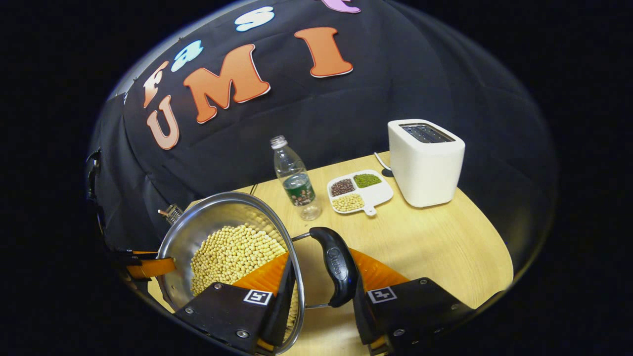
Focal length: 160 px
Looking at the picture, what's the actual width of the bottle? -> Around 2.2 inches, I'd say.
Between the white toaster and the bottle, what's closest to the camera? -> That's the white toaster.
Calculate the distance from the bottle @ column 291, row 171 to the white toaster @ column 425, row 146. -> Somewhere around 9.4 inches.
